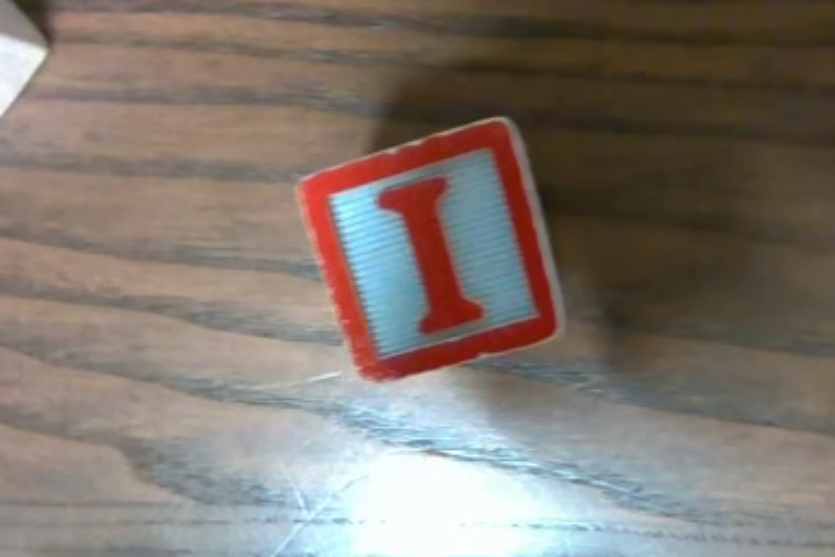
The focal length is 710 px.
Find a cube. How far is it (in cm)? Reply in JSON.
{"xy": [422, 214], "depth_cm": 9.2}
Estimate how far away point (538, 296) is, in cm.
9.3
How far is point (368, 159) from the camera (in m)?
0.091
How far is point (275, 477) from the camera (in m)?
0.136
